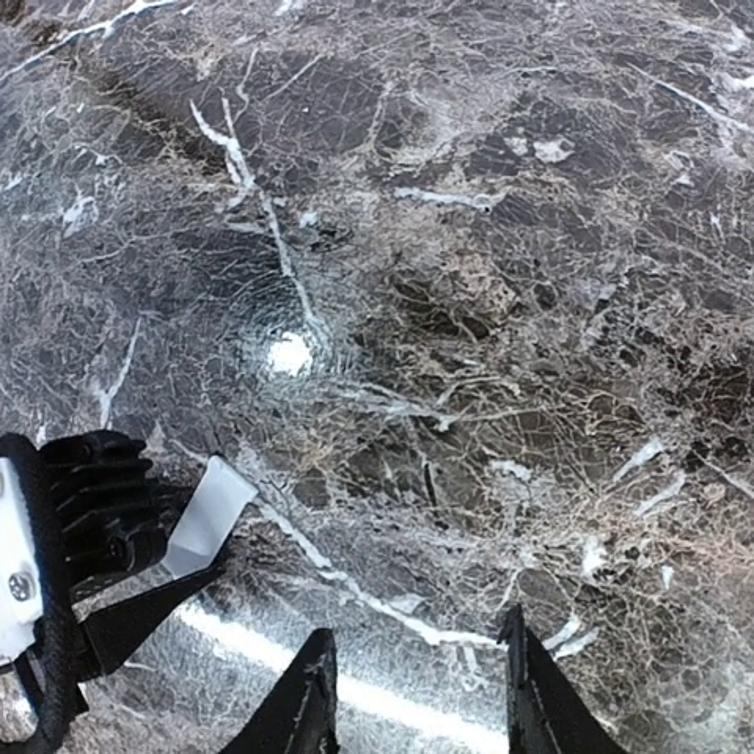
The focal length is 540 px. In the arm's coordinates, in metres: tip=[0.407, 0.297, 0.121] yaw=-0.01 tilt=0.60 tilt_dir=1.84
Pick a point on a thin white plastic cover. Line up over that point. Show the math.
Thin white plastic cover: at (222, 495)
Spot straight below the gripper: (474, 548)
Gap right in the picture ≈ -0.109 m
Gap up in the picture ≈ 0.017 m
Picture right, in the arm's axes = (cos(yaw), sin(yaw)) = (cos(-0.01), sin(-0.01)) = (1.000, -0.010)
Picture up, in the arm's axes = (-sin(yaw), cos(yaw)) = (0.010, 1.000)
Move = gap right * picture right + gap up * picture up = -0.109 * (1.000, -0.010) + 0.017 * (0.010, 1.000) = (-0.109, 0.018) m
Target = tip + move = (0.407, 0.297) + (-0.109, 0.018) = (0.298, 0.315) m
Distance to move = sqrt((-0.109)^2 + 0.018^2) = 0.110 m
Lined up to begin with (within 0.02 m)? 0.110 >= 0.02, so no
